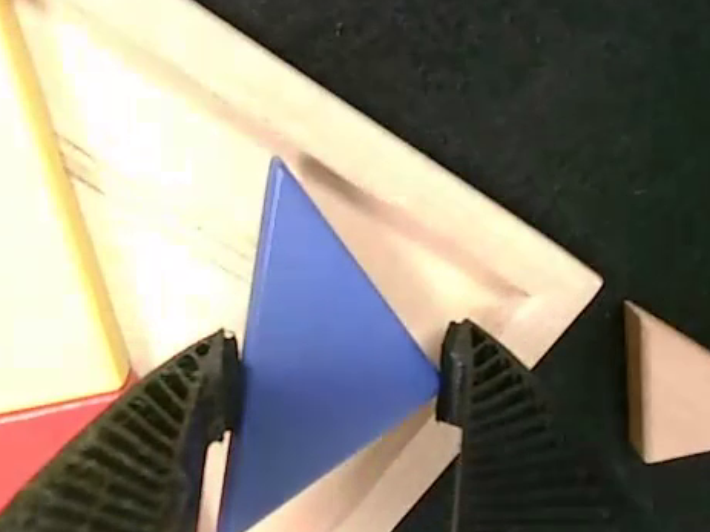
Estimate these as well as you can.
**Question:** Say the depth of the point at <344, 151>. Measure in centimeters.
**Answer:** around 12.0cm

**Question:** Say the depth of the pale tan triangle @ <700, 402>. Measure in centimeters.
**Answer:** around 14.3cm

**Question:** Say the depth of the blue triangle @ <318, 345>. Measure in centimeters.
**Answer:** around 12.1cm

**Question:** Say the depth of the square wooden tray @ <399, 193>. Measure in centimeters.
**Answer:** around 12.3cm

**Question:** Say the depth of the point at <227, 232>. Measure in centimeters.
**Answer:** around 12.4cm

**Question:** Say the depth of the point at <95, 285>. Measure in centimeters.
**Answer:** around 12.2cm

